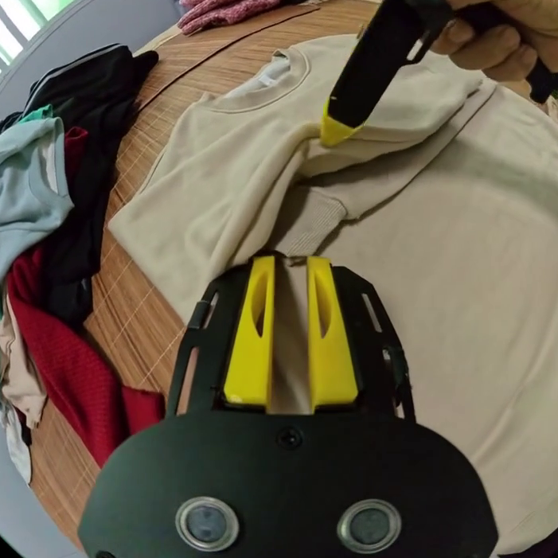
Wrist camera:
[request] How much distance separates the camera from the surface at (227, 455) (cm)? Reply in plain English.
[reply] I'd estimate 4.4 centimeters.
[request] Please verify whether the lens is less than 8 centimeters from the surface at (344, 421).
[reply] yes
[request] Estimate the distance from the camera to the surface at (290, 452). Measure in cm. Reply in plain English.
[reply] Maybe 4.4 centimeters.
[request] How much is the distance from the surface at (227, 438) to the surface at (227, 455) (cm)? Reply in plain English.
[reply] About 0.5 centimeters, straight-line.
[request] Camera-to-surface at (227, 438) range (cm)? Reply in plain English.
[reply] The camera is 4.7 centimeters from the surface at (227, 438).
